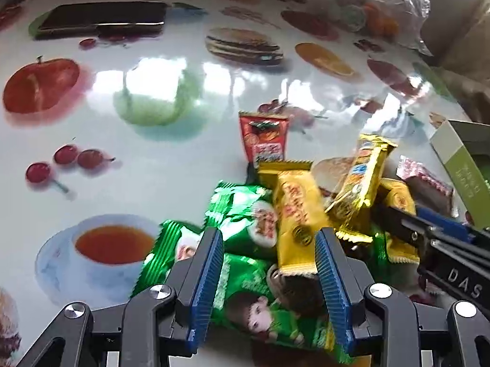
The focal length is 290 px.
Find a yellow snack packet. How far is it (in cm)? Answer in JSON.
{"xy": [298, 206], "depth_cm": 16.0}
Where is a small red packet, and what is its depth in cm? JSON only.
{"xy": [264, 133], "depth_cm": 21.6}
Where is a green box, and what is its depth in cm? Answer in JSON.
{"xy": [481, 152], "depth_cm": 33.5}
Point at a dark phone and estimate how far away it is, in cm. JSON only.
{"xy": [97, 17], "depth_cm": 27.7}
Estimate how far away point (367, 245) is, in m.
0.169
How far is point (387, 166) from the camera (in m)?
0.260
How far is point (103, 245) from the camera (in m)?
0.147
